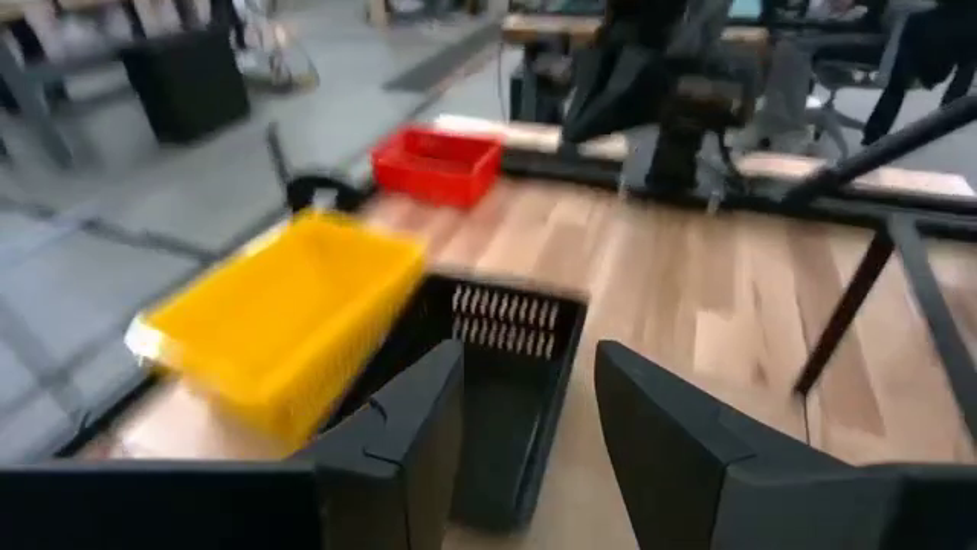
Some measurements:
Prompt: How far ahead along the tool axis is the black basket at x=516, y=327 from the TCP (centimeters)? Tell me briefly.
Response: Around 22.6cm to go.

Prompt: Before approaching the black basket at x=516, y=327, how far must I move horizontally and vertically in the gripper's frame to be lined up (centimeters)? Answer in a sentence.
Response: You'd move 0.7cm right and 9.9cm down.

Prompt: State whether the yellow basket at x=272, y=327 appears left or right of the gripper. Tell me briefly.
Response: Should be left.

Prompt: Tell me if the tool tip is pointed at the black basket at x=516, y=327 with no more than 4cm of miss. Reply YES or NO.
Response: NO.

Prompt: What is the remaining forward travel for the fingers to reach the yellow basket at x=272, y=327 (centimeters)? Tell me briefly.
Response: Approx. 23.5cm.

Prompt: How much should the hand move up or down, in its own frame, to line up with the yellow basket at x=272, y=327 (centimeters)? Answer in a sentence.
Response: It's 10.3cm down in the gripper's frame.

